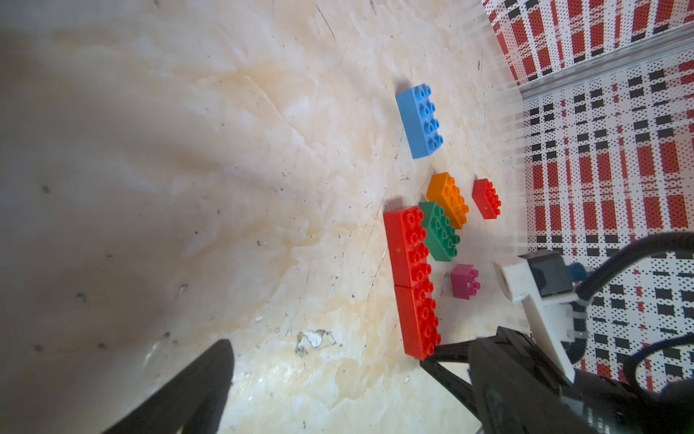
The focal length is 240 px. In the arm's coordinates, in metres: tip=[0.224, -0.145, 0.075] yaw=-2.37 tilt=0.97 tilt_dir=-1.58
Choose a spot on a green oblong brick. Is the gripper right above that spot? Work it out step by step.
Green oblong brick: pixel (440, 232)
Where the gripper would land: (270, 322)
Gap right in the image ≈ 0.170 m
Gap up in the image ≈ 0.056 m
Image right, in the arm's axes = (cos(yaw), sin(yaw)) = (cos(-2.37), sin(-2.37)) = (-0.717, -0.697)
Image up, in the arm's axes = (-sin(yaw), cos(yaw)) = (0.697, -0.717)
Move = gap right * image right + gap up * image up = 0.170 * (-0.717, -0.697) + 0.056 * (0.697, -0.717) = (-0.083, -0.159) m
New position = tip + move = (0.224, -0.145) + (-0.083, -0.159) = (0.141, -0.304) m
Length of the move = sqrt((-0.083)^2 + (-0.159)^2) = 0.179 m
Lined up (within 0.02 m)? 0.179 >= 0.02, so no
